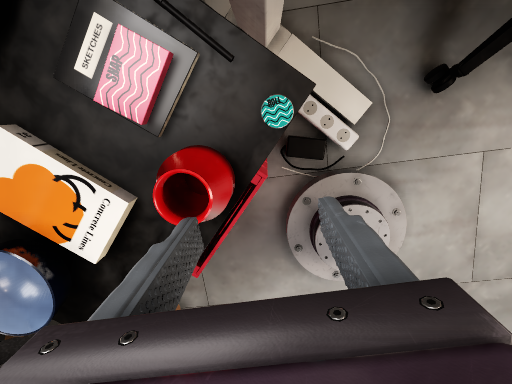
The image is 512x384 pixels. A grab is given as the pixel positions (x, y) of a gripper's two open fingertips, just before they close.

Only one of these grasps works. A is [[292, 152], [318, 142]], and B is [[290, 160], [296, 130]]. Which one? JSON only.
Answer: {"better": "B", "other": "too_narrow"}

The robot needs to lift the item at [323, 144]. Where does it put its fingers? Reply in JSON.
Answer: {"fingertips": [[303, 160], [307, 133]]}

